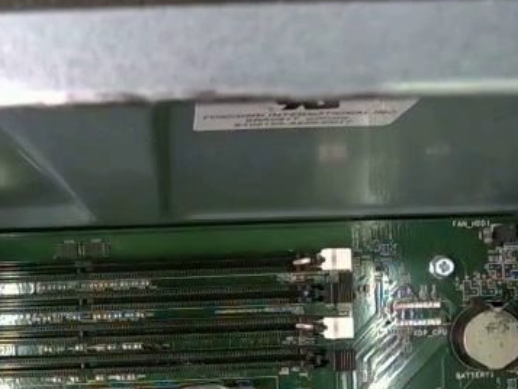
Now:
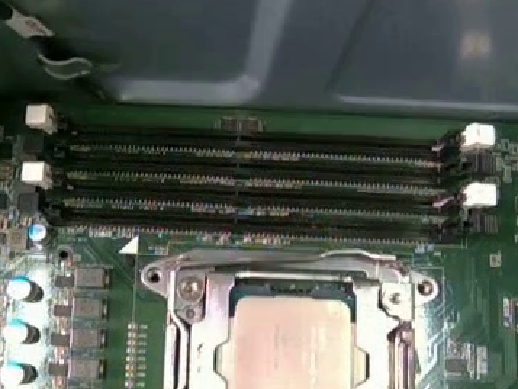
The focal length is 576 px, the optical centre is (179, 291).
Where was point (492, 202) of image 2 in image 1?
[349, 334]
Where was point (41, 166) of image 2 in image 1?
out of view
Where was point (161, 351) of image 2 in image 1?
out of view
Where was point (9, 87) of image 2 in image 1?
out of view
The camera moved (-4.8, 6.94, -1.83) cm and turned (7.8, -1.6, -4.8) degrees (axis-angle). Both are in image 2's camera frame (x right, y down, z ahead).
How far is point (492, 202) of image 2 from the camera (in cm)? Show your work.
Same point in image 1: (349, 334)
Lens distortion: small
Corrected for the turn = (349, 334) rotated by (-7.8, 1.6, 4.8) degrees = (363, 430)
Parallax in y = 430 - 202 = 228 px
Pixels from centre = 430 - 291 = 139 px
Depth = (focal length * move down - pixels from centre * move ahead) / parallax = (576 * 6.94 - 139 * (-1.83)) / 228 = (3997.44 - (-254.37)) / 228 = 4251.81 / 228 = 18.6 cm
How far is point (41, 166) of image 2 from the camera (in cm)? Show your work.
Same point in image 1: out of view, so can't triangulate
Depth ~ 18.6 cm
